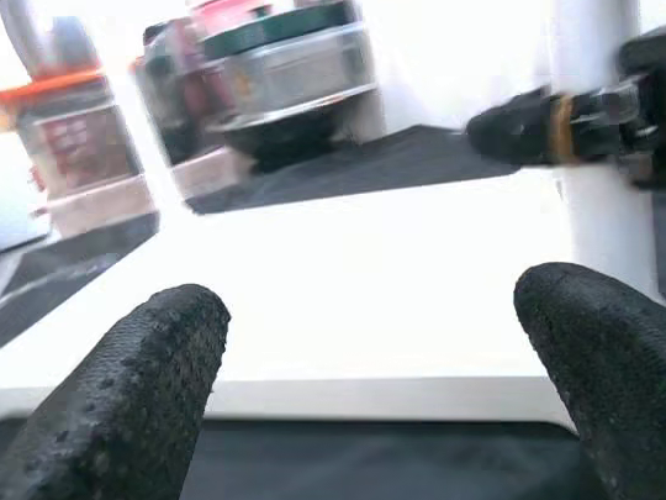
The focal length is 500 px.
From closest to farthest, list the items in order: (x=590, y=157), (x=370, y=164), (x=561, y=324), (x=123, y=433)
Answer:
(x=123, y=433) → (x=561, y=324) → (x=590, y=157) → (x=370, y=164)

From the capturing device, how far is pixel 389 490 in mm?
256

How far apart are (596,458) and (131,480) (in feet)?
0.224

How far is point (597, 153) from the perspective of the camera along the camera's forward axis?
8.57 inches

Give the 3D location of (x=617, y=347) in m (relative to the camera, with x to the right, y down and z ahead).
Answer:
(0.042, 0.014, 0.072)

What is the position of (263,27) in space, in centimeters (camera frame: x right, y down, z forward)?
(-14.2, -45.7, 102.9)

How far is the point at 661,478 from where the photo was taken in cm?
6.2

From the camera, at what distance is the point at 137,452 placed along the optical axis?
0.213 feet

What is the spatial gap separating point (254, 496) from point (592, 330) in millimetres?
241

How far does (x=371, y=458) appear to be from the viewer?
0.276 m

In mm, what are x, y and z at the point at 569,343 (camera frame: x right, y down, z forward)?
(41, 16, 85)

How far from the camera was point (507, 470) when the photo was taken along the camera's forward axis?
0.252 meters

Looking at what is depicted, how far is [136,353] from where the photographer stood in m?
0.071

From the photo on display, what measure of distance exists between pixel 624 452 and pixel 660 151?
0.175 m

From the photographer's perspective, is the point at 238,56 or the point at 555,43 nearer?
the point at 555,43

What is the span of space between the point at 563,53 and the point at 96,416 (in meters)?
0.234

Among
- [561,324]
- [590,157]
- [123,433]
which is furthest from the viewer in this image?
[590,157]

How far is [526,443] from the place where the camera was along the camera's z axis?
26.3 cm

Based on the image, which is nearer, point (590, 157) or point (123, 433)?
point (123, 433)

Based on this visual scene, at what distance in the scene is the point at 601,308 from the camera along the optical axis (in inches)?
3.04

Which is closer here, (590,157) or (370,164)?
(590,157)

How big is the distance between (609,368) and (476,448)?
0.710 feet
